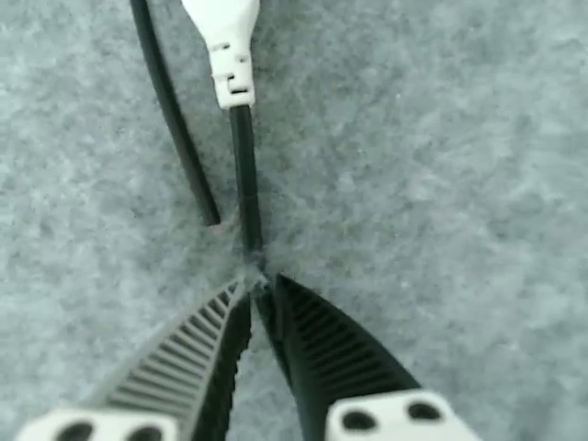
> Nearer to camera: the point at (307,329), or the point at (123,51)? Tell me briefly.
Going with the point at (307,329).
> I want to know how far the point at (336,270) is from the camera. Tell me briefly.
125 millimetres or so.
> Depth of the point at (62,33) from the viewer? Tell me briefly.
Roughly 123 millimetres from the viewpoint.
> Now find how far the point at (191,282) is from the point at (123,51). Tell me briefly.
72 millimetres
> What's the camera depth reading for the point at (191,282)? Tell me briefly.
Depth: 129 millimetres.
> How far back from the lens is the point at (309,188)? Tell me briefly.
About 123 millimetres.
